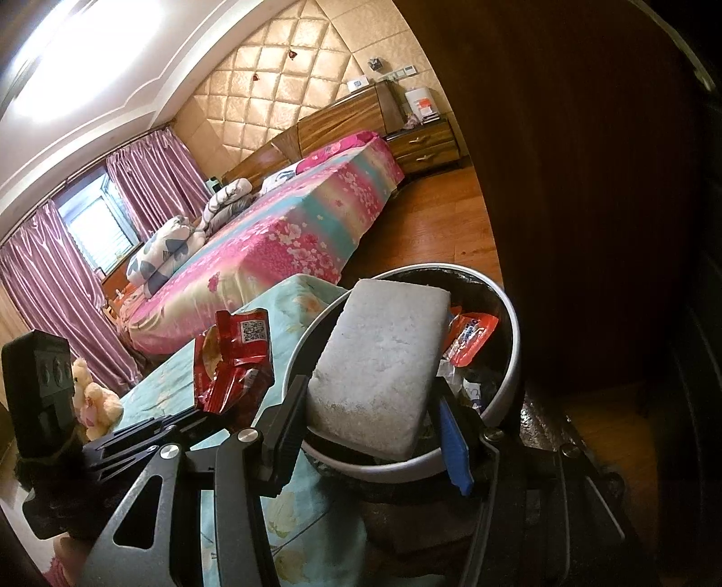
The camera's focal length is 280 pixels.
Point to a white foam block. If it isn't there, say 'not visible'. [384, 357]
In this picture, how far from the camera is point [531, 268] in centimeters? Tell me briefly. 31 centimeters, roughly.
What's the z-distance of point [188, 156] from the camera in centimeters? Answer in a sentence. It's roughly 224 centimeters from the lens.
